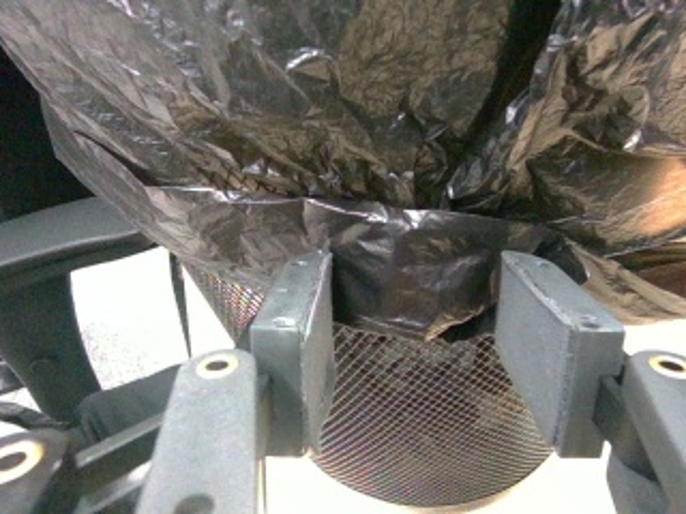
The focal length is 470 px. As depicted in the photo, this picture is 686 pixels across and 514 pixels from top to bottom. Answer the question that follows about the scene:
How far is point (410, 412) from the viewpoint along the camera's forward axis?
0.176 meters

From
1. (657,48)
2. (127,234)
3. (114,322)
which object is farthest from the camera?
(114,322)

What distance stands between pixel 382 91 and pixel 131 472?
74 mm

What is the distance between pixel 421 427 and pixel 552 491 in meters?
0.125

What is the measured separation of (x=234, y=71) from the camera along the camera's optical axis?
0.282ft

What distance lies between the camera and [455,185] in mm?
109

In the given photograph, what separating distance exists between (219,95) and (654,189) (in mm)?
95

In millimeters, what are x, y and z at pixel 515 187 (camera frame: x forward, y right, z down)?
(94, 36, -14)

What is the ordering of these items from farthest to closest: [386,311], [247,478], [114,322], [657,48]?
[114,322], [386,311], [657,48], [247,478]

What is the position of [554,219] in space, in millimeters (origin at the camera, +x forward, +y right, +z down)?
(103, 48, -9)

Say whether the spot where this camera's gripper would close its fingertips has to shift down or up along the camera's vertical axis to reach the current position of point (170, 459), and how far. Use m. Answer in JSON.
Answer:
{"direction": "down", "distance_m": 0.017}

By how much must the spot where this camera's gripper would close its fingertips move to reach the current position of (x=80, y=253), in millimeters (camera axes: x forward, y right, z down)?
(297, -238, -9)

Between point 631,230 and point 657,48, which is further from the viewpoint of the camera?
point 631,230

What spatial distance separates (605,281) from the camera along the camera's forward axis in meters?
0.107

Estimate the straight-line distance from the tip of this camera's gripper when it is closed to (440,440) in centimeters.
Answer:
10.3

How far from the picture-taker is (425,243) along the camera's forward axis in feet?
0.299

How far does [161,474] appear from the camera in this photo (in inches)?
2.12

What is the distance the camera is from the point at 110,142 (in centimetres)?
10.2

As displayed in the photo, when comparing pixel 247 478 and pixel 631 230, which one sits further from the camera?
pixel 631 230

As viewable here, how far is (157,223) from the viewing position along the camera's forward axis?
4.71 inches

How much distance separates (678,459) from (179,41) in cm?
9.8

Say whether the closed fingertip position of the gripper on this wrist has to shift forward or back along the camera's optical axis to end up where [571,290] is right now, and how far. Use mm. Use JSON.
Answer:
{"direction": "back", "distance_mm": 30}

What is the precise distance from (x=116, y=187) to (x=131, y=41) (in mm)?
41

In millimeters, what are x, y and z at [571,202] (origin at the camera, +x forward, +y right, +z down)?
(99, 50, -12)

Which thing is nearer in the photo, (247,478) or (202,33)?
(247,478)

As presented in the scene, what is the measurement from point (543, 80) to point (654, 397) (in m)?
0.053

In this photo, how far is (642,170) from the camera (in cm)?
10.2
